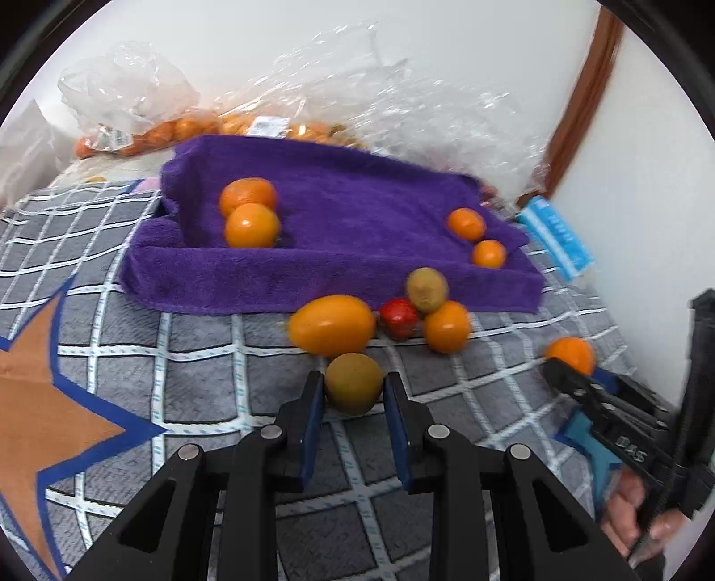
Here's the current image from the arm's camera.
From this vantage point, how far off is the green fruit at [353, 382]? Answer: 10.9 centimetres.
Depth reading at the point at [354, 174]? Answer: 29.5 centimetres.
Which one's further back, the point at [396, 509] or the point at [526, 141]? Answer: The point at [526, 141].
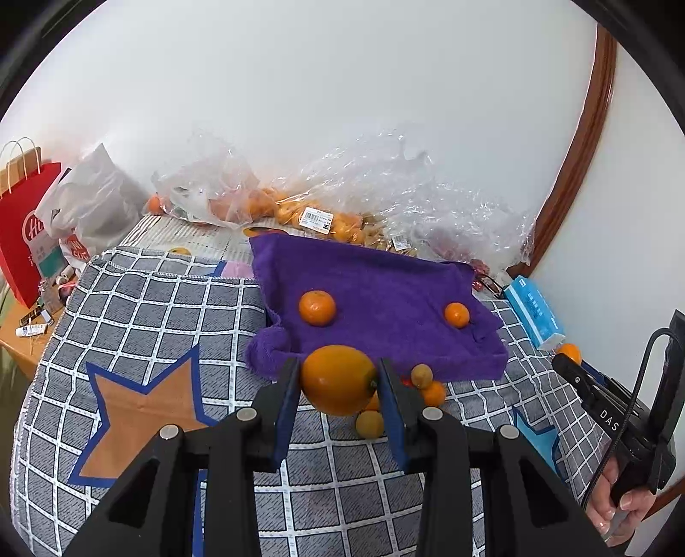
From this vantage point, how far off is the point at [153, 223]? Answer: 35.3 centimetres.
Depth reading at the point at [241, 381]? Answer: 22.1 centimetres.
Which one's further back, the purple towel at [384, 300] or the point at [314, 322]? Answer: The purple towel at [384, 300].
